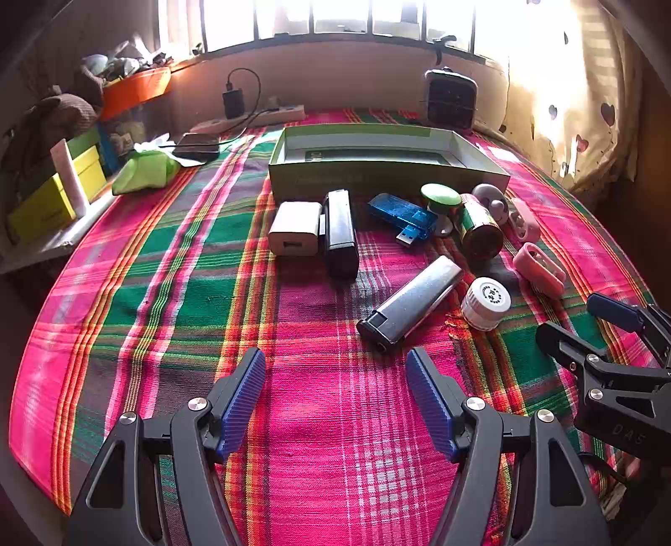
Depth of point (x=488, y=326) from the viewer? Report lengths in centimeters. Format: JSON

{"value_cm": 12.8}

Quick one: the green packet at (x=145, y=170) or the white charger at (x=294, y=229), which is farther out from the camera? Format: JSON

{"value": "green packet"}

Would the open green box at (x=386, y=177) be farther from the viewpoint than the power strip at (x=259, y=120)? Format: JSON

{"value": false}

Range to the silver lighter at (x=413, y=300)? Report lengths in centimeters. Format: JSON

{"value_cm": 13.6}

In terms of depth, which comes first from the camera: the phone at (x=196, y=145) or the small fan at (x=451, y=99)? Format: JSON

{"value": "phone"}

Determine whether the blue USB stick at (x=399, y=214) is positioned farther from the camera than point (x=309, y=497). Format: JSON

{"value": true}

